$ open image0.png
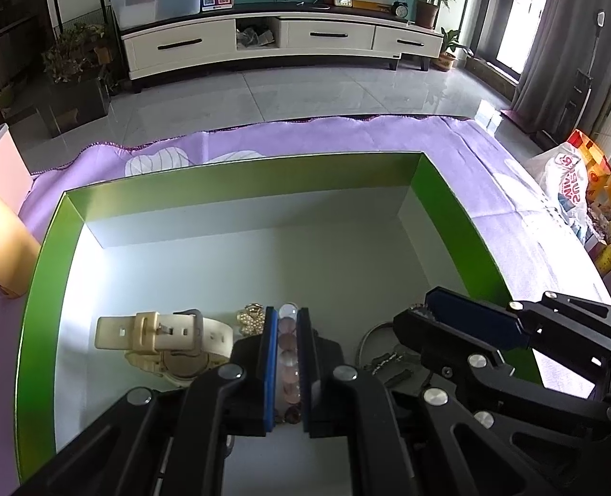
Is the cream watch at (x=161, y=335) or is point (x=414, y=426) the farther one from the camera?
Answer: The cream watch at (x=161, y=335)
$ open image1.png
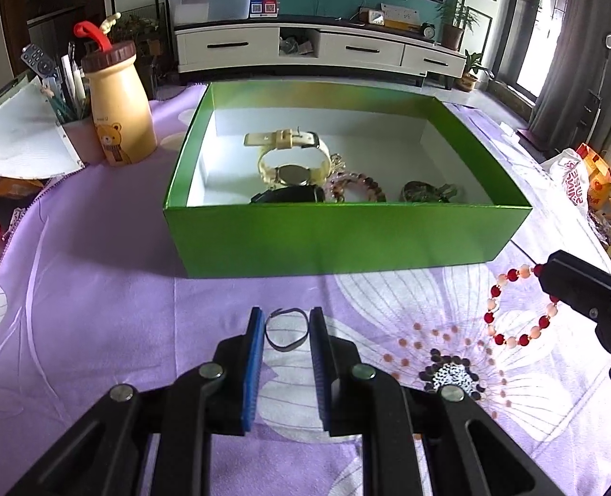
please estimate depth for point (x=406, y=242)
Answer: About 7.9 inches
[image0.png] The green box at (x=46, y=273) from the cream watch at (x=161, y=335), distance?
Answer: About 3.7 inches
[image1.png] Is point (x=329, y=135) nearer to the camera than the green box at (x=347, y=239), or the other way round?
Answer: The green box at (x=347, y=239)
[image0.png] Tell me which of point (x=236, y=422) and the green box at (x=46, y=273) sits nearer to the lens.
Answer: Point (x=236, y=422)
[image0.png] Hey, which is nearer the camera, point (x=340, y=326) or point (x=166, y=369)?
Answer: Point (x=166, y=369)
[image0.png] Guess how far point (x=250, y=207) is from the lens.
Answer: About 8.5 inches
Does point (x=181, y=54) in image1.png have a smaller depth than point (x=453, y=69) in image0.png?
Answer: Yes
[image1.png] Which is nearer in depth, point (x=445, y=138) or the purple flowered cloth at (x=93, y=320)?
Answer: The purple flowered cloth at (x=93, y=320)
